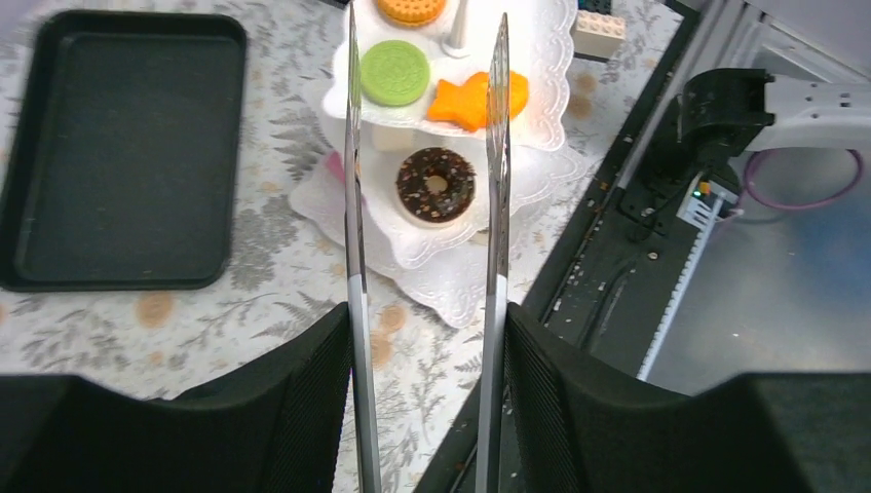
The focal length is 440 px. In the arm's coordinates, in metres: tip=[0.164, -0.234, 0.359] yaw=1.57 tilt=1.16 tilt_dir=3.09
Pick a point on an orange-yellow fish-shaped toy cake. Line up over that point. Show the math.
Orange-yellow fish-shaped toy cake: pixel (458, 107)
Going straight down, the gripper lands at: (403, 357)
Error right in the image ≈ 0.023 m
Error up in the image ≈ 0.133 m
Image right, in the arm's axes = (cos(yaw), sin(yaw)) = (cos(1.57), sin(1.57)) = (0.001, 1.000)
Image up, in the arm's axes = (-sin(yaw), cos(yaw)) = (-1.000, 0.001)
Move = error right × image right + error up × image up = 0.023 × (0.001, 1.000) + 0.133 × (-1.000, 0.001) = (-0.133, 0.023) m
Target = tip + move = (0.164, -0.234) + (-0.133, 0.023) = (0.031, -0.211) m
Length of the move = √((-0.133)² + 0.023²) = 0.135 m
Lined up before the move (within 0.02 m)? 0.135 ≥ 0.02, so no
